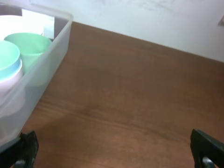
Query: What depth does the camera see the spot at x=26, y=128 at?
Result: Close to 24.3 cm.
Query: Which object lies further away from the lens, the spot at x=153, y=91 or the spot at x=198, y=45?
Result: I'd go with the spot at x=198, y=45.
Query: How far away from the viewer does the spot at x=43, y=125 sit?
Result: I'd say 25.3 cm.
